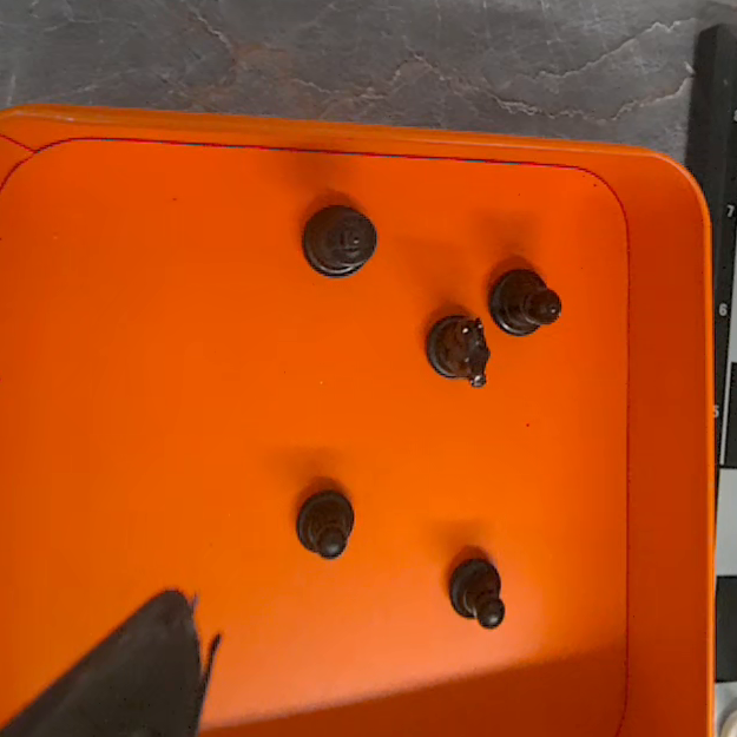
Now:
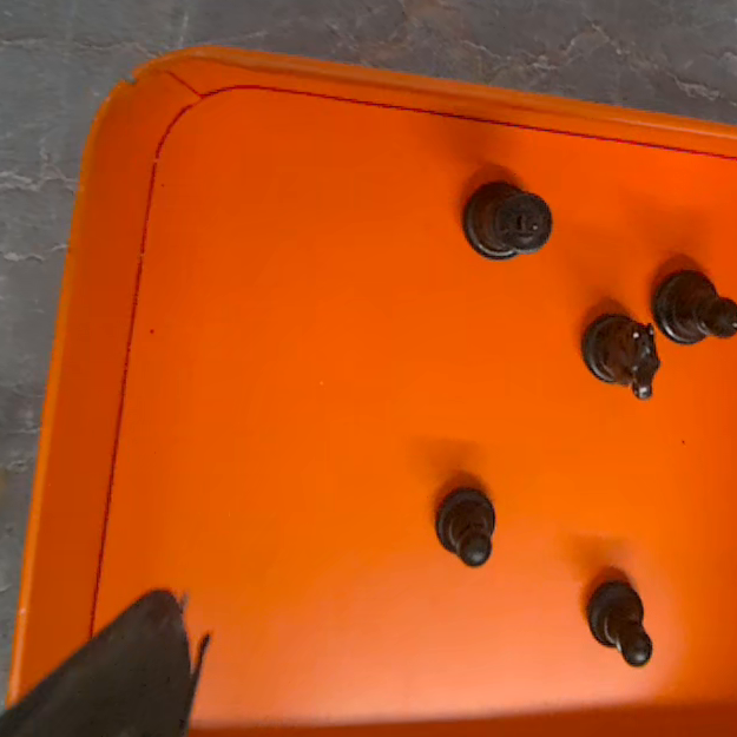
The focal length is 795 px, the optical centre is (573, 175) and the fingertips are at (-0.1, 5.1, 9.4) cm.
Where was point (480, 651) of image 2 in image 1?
[351, 639]
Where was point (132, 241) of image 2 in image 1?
out of view
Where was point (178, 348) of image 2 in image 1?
[27, 392]
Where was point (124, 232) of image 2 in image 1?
out of view
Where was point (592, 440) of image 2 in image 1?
[442, 432]
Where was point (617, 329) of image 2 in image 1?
[452, 328]
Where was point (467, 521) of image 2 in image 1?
[324, 519]
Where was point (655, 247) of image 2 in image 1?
[488, 251]
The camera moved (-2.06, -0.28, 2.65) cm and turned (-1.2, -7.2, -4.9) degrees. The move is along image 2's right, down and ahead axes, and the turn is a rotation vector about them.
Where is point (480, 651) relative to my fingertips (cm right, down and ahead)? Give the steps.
Same point in image 1: (351, 639)
Lens distortion: small
Corrected for the turn = (351, 639) rotated by (1.2, 7.2, 4.9) degrees = (421, 588)
Shift in y = 588 − 651 = -63 px
Pixels from centre = 588 − 175 = 413 px
Depth = (focal length × move down − pixels from centre × move ahead) ÷ shift = (795 × (-0.28) − 413 × 2.65) ÷ (-63) = (-222.6 − 1094.45) ÷ (-63) = -1317.05 ÷ (-63) = 20.9 cm
Right of the camera ≈ -2.4 cm
Down from the camera ≈ 11.8 cm
From the fingertips = (right, down, depth) − fingertips = (-2.4, 11.8, 20.9) − (-0.1, 5.1, 9.4) = (-2.3, 6.7, 11.5) cm
Between the fingers? no
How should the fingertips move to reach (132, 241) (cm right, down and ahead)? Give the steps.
Same point in image 1: out of view, so can't triangulate
Depth ≈ 18.5 cm
Right of the camera = (x − centre x) × depth ÷ focal length = (132 − 573) × 18.5 ÷ 795 = -10.3 cm
Down from the camera = (y − centre y) × depth ÷ focal length = (241 − 175) × 18.5 ÷ 795 = 1.5 cm
From the fingertips = (right, down, depth) − fingertips = (-10.3, 1.5, 18.5) − (-0.1, 5.1, 9.4) = (-10.2, -3.6, 9.1) cm
Between the fingers? no
